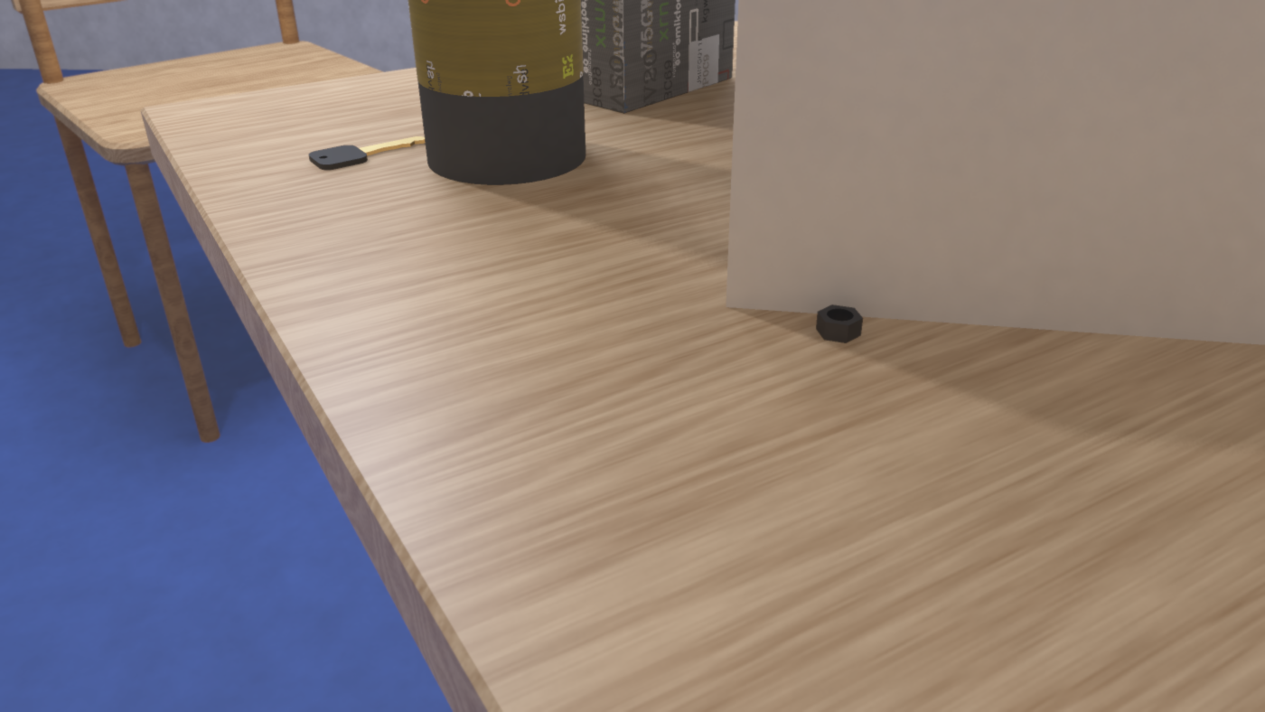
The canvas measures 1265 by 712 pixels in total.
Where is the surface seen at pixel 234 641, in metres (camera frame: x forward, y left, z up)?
(1.146, 0.457, -0.328)

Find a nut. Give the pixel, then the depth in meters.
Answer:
(838,323), 0.318 meters

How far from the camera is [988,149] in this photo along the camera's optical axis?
0.990 feet

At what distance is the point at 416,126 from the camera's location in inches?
20.71

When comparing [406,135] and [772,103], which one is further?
[406,135]

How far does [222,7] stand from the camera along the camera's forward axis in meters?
3.276

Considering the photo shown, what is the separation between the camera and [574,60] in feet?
1.456

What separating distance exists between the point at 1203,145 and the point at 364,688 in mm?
1009

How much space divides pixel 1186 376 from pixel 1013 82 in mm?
103

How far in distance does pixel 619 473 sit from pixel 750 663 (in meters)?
0.071

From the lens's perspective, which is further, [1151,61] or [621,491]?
[1151,61]

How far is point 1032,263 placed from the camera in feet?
1.041

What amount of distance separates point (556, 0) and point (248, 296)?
178 mm

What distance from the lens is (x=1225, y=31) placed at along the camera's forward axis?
275 millimetres

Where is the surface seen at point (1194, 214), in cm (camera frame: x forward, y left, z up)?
(30.1, -16.9, 4.3)

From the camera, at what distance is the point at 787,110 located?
12.07 inches

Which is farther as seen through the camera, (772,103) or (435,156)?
(435,156)

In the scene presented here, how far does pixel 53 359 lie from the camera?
1.711 metres
